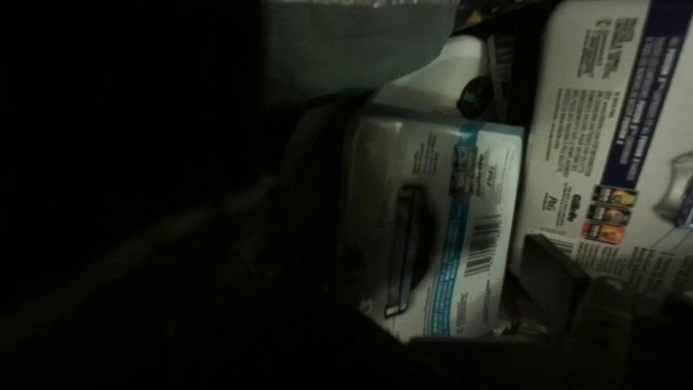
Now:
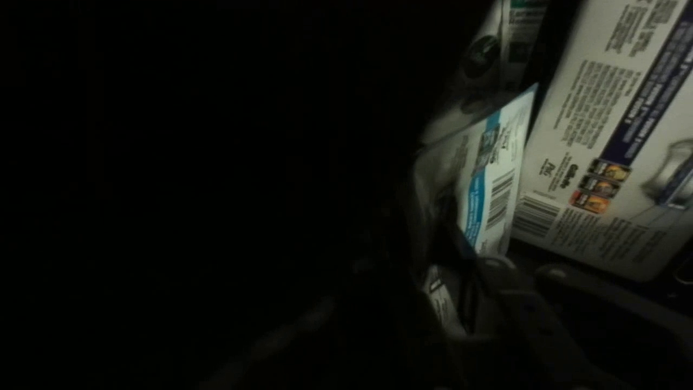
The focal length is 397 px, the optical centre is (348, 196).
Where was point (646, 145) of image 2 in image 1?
[646, 164]
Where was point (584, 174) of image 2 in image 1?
[589, 203]
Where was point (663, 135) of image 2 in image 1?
[661, 151]
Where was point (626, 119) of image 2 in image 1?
[617, 140]
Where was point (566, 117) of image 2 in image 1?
[555, 147]
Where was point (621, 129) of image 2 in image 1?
[615, 151]
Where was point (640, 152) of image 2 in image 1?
[642, 172]
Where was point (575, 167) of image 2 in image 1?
[577, 197]
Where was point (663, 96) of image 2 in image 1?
[649, 112]
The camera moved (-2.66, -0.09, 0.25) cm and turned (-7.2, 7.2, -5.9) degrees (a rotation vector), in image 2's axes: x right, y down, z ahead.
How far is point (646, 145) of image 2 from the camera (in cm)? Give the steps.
Match in image 1: (646, 164)
Lens distortion: small
Without the rotation = (646, 164) rotated by (7.2, -7.2, 5.9) degrees = (582, 144)
Disparity in x = 582 - 646 = -64 px
Pixels from centre = 582 - 348 = 234 px
Depth = (focal length · move right - pixels from centre · move ahead) / disparity = (397 · (-2.66) - 234 · 0.25) / (-64) = (-1056.02 - 58.5) / (-64) = -1114.52 / (-64) = 17.4 cm
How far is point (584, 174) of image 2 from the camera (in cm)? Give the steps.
Match in image 1: (589, 203)
Lens distortion: small
Without the rotation = (589, 203) rotated by (7.2, -7.2, 5.9) degrees = (526, 175)
Disparity in x = 526 - 584 = -58 px
Pixels from centre = 526 - 348 = 178 px
Depth = (focal length · move right - pixels from centre · move ahead) / disparity = (397 · (-2.66) - 178 · 0.25) / (-58) = (-1056.02 - 44.5) / (-58) = -1100.52 / (-58) = 19.0 cm
